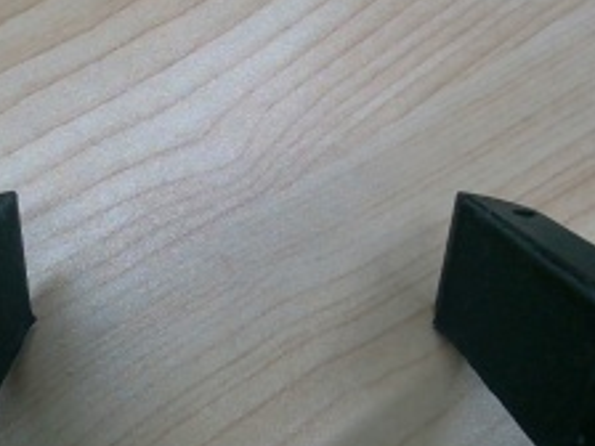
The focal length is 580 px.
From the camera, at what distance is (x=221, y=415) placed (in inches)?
3.77

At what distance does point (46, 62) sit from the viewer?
12.3 cm

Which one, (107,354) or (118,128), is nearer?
(107,354)

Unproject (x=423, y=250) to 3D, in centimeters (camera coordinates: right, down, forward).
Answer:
(2.4, 0.6, 11.7)

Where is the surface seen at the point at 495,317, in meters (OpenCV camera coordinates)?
(0.028, 0.014, 0.088)

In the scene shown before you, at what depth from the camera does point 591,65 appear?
0.483 ft

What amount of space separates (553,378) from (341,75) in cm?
8.1

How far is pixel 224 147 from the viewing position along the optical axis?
0.396ft

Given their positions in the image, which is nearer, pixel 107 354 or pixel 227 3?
pixel 107 354

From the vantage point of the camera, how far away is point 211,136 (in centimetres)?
12.1

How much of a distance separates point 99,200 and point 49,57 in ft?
0.129

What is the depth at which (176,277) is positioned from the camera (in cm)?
10.6

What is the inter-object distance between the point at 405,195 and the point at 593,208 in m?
0.039

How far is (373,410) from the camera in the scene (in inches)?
3.98

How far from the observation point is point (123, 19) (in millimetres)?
132

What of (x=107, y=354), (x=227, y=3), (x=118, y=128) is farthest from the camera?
(x=227, y=3)

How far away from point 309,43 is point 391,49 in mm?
19

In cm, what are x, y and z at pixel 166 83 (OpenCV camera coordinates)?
(-2.9, -3.1, 12.6)

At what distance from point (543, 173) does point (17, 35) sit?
11.9 centimetres

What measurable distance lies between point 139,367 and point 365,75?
3.21 inches

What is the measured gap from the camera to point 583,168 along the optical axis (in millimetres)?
133

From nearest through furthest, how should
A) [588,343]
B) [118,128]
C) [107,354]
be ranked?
[588,343]
[107,354]
[118,128]

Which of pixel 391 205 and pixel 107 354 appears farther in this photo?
pixel 391 205
